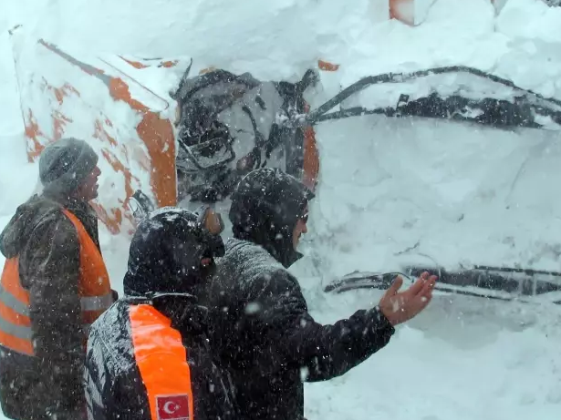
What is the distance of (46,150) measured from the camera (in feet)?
10.1

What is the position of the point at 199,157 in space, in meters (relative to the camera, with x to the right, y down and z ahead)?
(-0.47, -0.31, 4.67)

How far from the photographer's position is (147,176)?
4.10 meters

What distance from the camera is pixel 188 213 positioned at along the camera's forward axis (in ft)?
7.67

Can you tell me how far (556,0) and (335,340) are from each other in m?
3.78

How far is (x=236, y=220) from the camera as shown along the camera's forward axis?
2698 millimetres

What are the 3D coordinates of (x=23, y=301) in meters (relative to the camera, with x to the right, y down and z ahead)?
(-0.95, 0.34, 2.94)

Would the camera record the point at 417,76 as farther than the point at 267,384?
Yes

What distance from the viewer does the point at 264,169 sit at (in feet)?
9.11

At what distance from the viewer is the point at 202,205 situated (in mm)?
4713

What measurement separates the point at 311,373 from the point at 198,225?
577 millimetres

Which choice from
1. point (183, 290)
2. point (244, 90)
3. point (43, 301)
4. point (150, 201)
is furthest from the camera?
point (244, 90)

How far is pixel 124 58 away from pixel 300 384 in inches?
102

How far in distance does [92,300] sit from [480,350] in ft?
8.18

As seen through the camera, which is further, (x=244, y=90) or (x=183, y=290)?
(x=244, y=90)

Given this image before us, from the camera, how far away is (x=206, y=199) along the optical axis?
4714 mm

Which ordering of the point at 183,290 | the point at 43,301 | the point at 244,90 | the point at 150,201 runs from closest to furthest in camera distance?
the point at 183,290 → the point at 43,301 → the point at 150,201 → the point at 244,90

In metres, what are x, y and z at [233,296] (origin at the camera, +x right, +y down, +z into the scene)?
(-0.14, 0.26, 2.46)

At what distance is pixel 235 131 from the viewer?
481 centimetres

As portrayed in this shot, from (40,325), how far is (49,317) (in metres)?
0.05

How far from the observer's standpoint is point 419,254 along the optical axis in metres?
4.82

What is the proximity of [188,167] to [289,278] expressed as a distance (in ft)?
7.44
